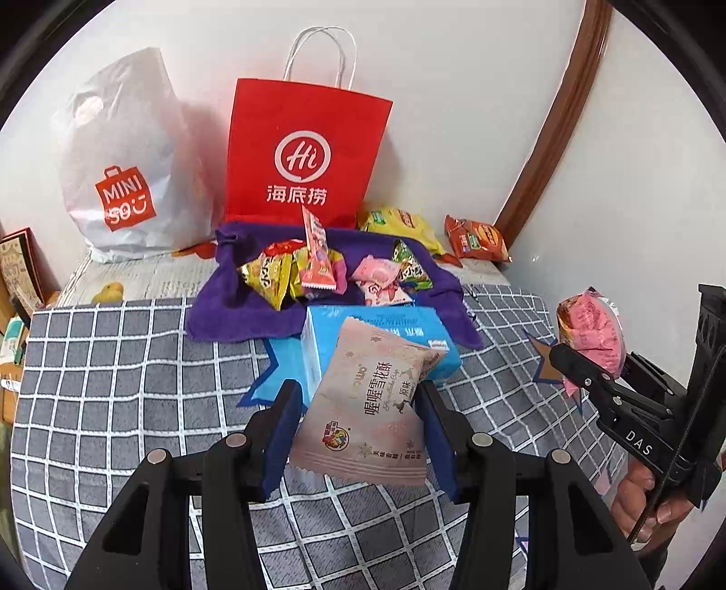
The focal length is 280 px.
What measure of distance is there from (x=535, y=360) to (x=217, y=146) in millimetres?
659

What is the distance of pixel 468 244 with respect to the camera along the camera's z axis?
0.60 m

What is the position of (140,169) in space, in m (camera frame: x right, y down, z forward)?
(-0.281, -0.189, 0.243)

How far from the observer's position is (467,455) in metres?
0.07

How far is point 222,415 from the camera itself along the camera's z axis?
22.9cm

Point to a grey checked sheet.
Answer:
[114, 386]

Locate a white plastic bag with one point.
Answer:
(123, 150)

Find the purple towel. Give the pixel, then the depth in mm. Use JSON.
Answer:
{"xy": [218, 313], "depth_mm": 272}

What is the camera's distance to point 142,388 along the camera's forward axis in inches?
8.28

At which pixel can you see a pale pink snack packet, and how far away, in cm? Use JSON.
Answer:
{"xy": [370, 409], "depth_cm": 10.8}

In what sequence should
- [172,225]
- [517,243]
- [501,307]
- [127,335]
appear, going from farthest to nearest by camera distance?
[517,243] > [501,307] > [172,225] > [127,335]

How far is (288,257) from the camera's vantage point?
312 mm

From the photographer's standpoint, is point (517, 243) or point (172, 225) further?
point (517, 243)

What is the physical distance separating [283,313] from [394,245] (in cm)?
22.5

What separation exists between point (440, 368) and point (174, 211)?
1.334ft

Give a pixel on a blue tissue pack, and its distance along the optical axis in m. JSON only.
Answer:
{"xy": [318, 345], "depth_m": 0.251}

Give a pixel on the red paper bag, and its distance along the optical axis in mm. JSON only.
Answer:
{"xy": [304, 154], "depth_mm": 361}

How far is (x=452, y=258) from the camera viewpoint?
591 mm

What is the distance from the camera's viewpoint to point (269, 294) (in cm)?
32.7

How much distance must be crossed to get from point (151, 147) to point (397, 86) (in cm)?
41.8

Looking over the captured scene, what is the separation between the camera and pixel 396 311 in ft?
1.01

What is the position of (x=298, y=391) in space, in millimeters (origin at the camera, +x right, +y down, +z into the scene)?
(-24, 31, 108)

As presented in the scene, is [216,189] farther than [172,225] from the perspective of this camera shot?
Yes
